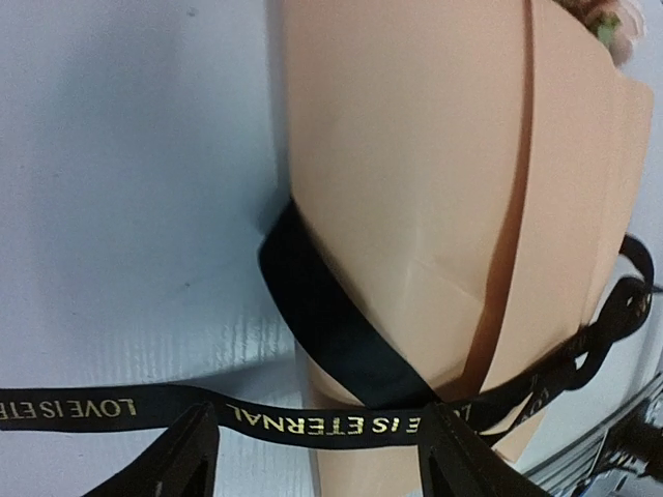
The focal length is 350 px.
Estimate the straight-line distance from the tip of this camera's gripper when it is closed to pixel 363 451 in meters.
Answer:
0.088

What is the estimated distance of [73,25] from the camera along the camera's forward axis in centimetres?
10.5

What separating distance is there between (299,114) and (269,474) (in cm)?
18.4

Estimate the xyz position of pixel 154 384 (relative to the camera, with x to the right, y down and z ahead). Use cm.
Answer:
(-7.6, 6.5, 13.9)

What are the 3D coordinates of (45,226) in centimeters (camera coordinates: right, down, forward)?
(-11.5, -0.7, 11.5)

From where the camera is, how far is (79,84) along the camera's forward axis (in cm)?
11.2

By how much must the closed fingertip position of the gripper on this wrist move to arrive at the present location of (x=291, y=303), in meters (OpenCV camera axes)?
(-0.012, -0.028, 0.039)

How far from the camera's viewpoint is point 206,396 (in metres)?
0.146

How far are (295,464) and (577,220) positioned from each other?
205 millimetres

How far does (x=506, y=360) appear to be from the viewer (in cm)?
15.7

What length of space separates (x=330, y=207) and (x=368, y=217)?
14 mm

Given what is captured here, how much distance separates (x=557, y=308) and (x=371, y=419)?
0.397ft

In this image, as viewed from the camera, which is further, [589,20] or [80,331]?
[589,20]

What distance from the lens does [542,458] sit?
283 millimetres

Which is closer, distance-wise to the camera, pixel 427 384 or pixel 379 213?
pixel 379 213

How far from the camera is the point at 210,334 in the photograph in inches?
5.77

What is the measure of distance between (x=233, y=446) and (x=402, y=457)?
0.093m

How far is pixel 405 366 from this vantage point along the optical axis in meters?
0.135

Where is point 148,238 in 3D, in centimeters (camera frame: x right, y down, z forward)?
(-7.1, -0.1, 13.2)

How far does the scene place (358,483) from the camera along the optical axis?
0.166 metres

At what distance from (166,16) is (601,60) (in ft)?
0.722

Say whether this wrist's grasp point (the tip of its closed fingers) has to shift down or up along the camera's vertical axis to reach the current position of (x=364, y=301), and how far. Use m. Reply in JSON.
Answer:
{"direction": "up", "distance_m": 0.030}

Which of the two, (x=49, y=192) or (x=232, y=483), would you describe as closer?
(x=49, y=192)

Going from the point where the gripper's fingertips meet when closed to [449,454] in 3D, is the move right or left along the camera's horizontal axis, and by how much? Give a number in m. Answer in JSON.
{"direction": "right", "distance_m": 0.030}

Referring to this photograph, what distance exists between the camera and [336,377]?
0.446 feet
